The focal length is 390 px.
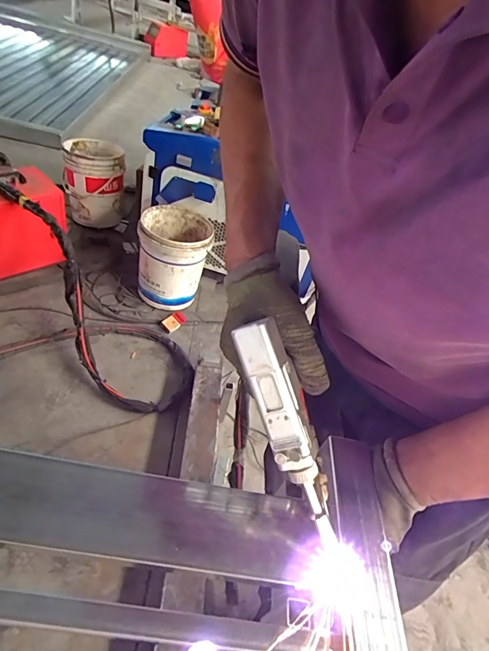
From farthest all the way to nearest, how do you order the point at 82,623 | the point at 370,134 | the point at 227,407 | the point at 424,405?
the point at 227,407 → the point at 424,405 → the point at 82,623 → the point at 370,134

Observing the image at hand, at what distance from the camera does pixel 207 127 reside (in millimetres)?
1572

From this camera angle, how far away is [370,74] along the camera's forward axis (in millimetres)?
210

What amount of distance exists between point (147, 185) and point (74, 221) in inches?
20.02

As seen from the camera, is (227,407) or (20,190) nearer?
(227,407)

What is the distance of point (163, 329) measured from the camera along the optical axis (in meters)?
1.680

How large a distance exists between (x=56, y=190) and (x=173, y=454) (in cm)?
121.8

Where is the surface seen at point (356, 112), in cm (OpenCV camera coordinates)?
(6.5, -12.5, 22.7)

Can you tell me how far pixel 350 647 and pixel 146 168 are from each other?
68.08 inches

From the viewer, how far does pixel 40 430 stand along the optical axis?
1.235m

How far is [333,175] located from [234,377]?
125.8cm

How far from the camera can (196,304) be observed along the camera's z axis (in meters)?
1.820

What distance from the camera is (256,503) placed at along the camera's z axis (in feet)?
1.495

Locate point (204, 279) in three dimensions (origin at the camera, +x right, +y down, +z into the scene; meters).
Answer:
(-0.197, -0.223, 1.898)

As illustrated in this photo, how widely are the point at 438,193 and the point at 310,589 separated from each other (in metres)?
0.342

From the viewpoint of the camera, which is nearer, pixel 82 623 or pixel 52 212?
pixel 82 623

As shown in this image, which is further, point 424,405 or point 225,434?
point 225,434

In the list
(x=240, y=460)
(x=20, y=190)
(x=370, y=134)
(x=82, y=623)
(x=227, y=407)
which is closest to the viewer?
(x=370, y=134)

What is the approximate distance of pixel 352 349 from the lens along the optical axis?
452 mm

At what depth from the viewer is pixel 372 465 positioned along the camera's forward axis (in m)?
0.444

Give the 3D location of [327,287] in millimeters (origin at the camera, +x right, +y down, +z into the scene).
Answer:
(80, -37, 377)

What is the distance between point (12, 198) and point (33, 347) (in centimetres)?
56.8

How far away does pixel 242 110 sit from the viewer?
41.9 cm
